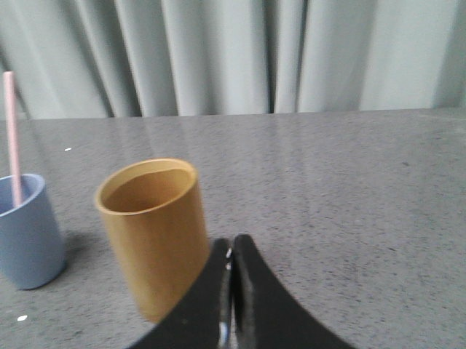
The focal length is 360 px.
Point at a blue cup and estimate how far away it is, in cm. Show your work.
Position in the image: (28, 233)
Edge pixels: (32, 174), (32, 289)
Span in pixels = 289 - 174 = 115 px
Actual span ≈ 12.0 cm
Depth = focal length · actual span / span in pixels = 360 · 12.0 / 115 = 37.6 cm
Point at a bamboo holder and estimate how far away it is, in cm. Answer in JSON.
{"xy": [154, 233], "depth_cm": 27.0}
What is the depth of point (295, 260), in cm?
37.3
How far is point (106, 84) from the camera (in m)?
0.744
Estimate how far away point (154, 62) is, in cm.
72.1
